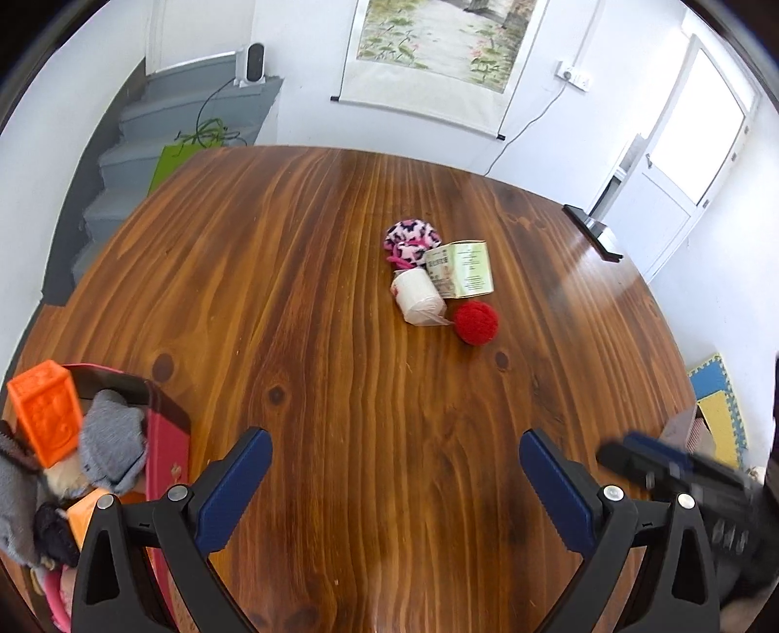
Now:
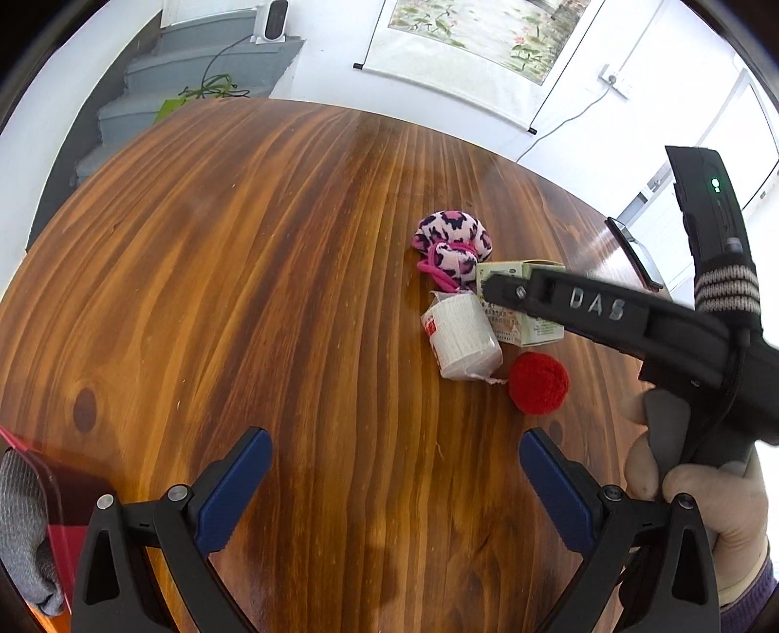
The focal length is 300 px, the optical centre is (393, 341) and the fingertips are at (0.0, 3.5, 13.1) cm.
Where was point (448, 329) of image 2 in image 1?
[405, 290]
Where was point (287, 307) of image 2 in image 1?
[304, 291]
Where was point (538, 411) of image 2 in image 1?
[478, 340]
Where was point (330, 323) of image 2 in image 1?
[333, 298]
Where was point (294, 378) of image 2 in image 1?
[312, 330]
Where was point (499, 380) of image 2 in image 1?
[447, 322]
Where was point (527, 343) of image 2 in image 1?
[461, 296]
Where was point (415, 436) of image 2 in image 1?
[392, 360]
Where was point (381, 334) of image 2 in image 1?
[366, 302]
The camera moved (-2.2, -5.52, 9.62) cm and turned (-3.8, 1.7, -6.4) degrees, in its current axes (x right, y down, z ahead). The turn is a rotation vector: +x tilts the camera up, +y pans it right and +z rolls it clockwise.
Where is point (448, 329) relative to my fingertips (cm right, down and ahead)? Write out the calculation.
In image 1: (405, 290)
Lens distortion: small
Corrected for the turn = (405, 290) rotated by (3.8, -1.7, 6.4) degrees = (403, 271)
Parallax in y = 271 − 329 = -58 px
Pixels from centre = 271 − 341 = -70 px
Depth = (focal length × move down − pixels from centre × move ahead) ÷ parallax = (300 × (-5.52) − (-70) × 9.62) ÷ (-58) = (-1656 − (-673.4)) ÷ (-58) = -982.6 ÷ (-58) = 16.9 cm
Right of the camera = (x − centre x) × depth ÷ focal length = (448 − 393) × 16.9 ÷ 300 = 3.1 cm
Down from the camera = (y − centre y) × depth ÷ focal length = (329 − 341) × 16.9 ÷ 300 = -0.7 cm
Offset = (right, down, depth) − fingertips = (3.1, -0.7, 16.9) − (0.0, 3.5, 13.1) = (3.1, -4.2, 3.8) cm
Would the fingertips close on that exact spot? no
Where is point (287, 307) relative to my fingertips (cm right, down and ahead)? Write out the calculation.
In image 1: (304, 291)
Lens distortion: small
Corrected for the turn = (304, 291) rotated by (3.8, -1.7, 6.4) degrees = (300, 259)
Parallax in y = 259 − 307 = -48 px
Pixels from centre = 259 − 341 = -82 px
Depth = (focal length × move down − pixels from centre × move ahead) ÷ parallax = (300 × (-5.52) − (-82) × 9.62) ÷ (-48) = (-1656 − (-788.84)) ÷ (-48) = -867.16 ÷ (-48) = 18.1 cm
Right of the camera ≈ -6.7 cm
Down from the camera ≈ -2.2 cm
Offset = (right, down, depth) − fingertips = (-6.7, -2.2, 18.1) − (0.0, 3.5, 13.1) = (-6.7, -5.7, 5.0) cm
Would the fingertips close on that exact spot? no
